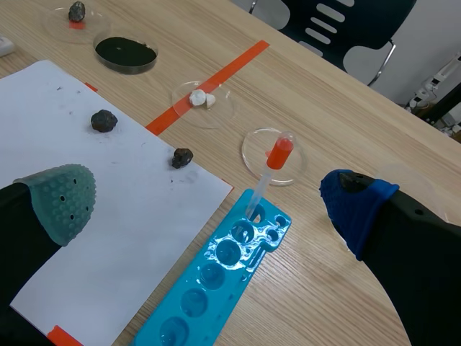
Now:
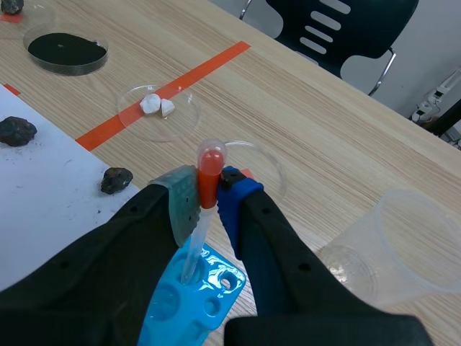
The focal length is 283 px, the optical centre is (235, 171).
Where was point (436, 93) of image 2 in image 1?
[433, 80]
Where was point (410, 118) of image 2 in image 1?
[408, 105]
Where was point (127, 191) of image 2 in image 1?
[189, 166]
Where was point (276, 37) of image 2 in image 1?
[283, 28]
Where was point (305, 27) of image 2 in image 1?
[311, 18]
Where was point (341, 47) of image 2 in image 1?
[344, 38]
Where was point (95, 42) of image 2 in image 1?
[145, 44]
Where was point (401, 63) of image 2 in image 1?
[401, 53]
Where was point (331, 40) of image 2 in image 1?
[335, 31]
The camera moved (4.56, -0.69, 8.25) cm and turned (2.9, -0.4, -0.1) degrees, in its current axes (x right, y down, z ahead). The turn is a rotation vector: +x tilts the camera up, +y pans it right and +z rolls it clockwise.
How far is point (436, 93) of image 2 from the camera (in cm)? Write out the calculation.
In image 1: (433, 80)
Lens distortion: too large to triangulate
Depth by eye ≈ 144.0 cm
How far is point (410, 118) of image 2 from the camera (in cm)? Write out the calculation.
In image 1: (408, 105)
Lens distortion: small
With the camera's turn undone = (408, 105) rotated by (-2.9, 0.4, 0.1) degrees = (409, 120)
Shift in y = 120 - 118 = 2 px, too small to triangulate
Depth by eye ≈ 159.7 cm
